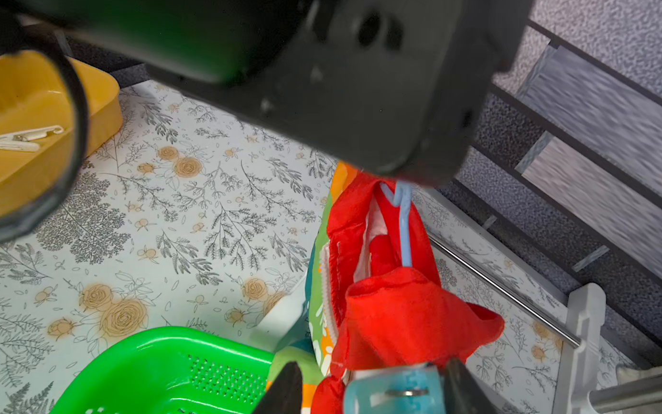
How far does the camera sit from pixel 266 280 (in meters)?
0.452

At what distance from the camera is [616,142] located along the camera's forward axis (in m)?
0.384

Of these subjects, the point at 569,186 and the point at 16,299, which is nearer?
the point at 16,299

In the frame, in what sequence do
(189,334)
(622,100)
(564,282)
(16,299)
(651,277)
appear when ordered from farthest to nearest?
(564,282), (651,277), (16,299), (622,100), (189,334)

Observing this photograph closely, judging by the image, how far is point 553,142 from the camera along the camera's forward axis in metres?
0.437

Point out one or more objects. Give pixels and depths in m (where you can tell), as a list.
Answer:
- teal clothespin (395, 397)
- white clothespin (24, 137): 0.503 m
- hanger (404, 228)

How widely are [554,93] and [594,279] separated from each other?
0.994 feet

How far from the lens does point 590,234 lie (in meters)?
0.463

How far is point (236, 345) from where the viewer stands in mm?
311

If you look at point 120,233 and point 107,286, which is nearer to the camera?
point 107,286

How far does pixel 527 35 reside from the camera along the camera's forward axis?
15.65 inches

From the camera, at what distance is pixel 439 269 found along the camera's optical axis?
1.654 feet

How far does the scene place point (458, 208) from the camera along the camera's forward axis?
594 mm

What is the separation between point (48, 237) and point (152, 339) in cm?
24.2

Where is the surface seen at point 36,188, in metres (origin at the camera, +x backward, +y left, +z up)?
(-0.452, 0.367, 0.024)

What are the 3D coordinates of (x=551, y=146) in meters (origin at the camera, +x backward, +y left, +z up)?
(-0.441, -0.331, 0.084)

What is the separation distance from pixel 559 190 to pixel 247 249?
0.481m

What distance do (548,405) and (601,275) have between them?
0.719ft
